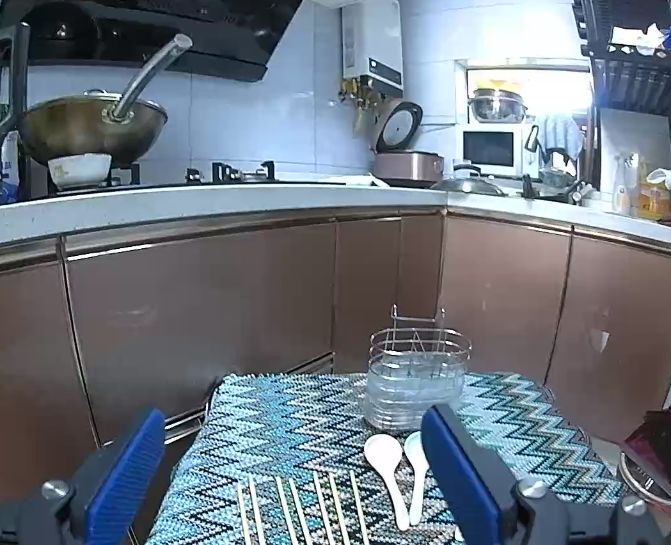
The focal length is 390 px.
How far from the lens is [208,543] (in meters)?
0.316

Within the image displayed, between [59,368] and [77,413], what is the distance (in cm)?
7.7

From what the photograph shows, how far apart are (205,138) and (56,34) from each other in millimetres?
597

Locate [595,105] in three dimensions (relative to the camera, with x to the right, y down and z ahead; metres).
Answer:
(1.107, -0.714, 1.274)

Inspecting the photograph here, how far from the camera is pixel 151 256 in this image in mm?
523

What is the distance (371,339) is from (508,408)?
50.9 cm

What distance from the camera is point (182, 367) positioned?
1.948ft

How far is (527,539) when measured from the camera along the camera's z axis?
6.1 centimetres

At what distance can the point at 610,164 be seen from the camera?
1331 mm

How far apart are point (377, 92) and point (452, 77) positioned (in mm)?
409

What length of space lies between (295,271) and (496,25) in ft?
5.483

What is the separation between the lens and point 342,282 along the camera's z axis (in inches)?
35.46

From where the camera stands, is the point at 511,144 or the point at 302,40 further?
the point at 511,144

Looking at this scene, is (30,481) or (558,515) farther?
(30,481)

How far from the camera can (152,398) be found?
0.554m

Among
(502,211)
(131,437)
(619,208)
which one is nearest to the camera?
(131,437)

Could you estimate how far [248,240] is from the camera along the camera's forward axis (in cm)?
66.6

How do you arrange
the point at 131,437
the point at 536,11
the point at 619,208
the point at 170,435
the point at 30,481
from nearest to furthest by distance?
the point at 131,437
the point at 30,481
the point at 170,435
the point at 619,208
the point at 536,11

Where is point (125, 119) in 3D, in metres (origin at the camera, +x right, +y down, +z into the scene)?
(-0.358, -0.276, 0.581)

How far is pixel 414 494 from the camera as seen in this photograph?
39.4 cm

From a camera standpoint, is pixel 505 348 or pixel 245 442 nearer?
pixel 245 442

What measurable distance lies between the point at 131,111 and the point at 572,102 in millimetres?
1770

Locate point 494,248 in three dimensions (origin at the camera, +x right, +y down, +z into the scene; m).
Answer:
(0.523, -0.084, 1.214)
